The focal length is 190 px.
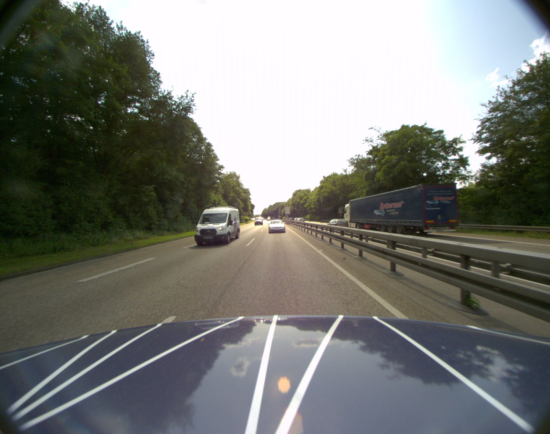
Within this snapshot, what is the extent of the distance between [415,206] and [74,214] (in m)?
23.5

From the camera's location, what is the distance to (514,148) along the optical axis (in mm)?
13925

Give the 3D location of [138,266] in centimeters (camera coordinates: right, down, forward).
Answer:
(-526, 183, 740)

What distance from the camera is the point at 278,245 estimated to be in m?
11.6

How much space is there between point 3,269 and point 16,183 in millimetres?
6060

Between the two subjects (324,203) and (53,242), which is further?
(324,203)

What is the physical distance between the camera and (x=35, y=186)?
10.7 m

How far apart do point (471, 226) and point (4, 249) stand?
81.2ft

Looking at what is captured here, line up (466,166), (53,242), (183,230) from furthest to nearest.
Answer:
1. (466,166)
2. (183,230)
3. (53,242)

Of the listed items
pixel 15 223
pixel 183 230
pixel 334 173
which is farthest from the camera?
pixel 334 173

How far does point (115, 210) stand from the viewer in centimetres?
1639

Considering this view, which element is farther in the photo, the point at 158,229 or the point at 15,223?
the point at 158,229

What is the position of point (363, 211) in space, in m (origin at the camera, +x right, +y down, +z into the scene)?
(10.73, -0.94, 23.60)

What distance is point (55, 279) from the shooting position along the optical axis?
605 cm

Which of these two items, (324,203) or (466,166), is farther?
(324,203)

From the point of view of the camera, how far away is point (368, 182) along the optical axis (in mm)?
39175

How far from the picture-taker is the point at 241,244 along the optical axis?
12.5 meters

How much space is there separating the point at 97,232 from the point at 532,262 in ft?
73.5

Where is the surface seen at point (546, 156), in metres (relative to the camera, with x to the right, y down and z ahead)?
(17.52, -4.07, 12.51)

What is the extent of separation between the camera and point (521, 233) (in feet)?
50.0

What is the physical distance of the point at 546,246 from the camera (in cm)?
1001

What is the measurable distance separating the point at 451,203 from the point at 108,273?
18296 millimetres

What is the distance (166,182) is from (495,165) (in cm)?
3098
